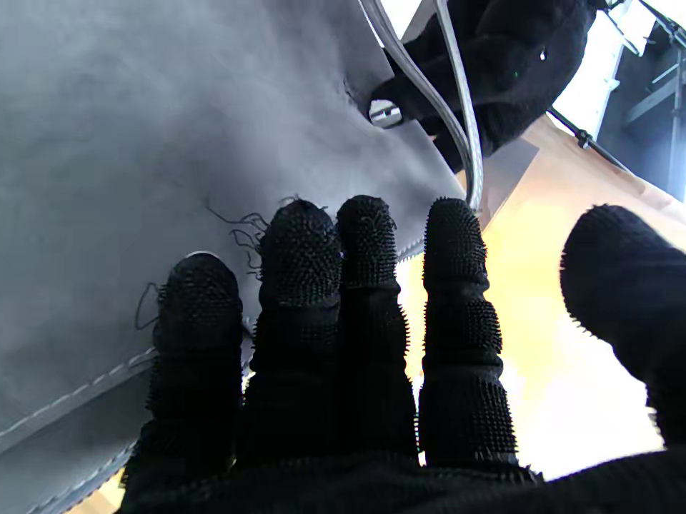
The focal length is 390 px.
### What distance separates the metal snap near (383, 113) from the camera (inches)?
7.5 inches.

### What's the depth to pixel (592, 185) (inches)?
35.7 inches.

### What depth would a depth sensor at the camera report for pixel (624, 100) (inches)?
175.7 inches.

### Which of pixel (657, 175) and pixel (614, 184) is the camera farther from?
Pixel (657, 175).

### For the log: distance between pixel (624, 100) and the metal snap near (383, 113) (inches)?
225.6 inches.

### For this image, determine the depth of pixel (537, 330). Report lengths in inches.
27.3 inches.

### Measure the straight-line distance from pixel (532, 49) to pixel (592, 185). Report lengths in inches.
35.4 inches.

